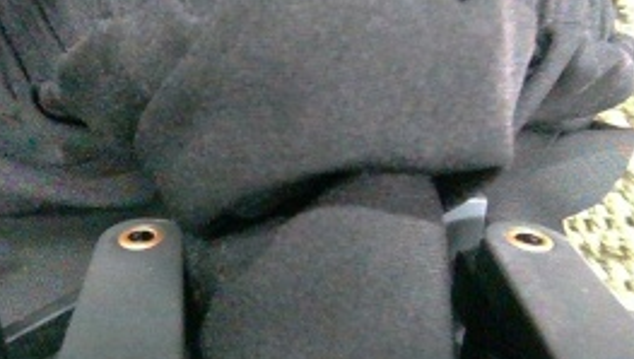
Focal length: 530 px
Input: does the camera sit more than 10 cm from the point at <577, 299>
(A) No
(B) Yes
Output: A
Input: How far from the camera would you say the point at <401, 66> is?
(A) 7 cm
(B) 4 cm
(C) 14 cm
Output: A
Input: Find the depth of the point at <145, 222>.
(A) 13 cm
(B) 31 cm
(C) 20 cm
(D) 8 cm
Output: D
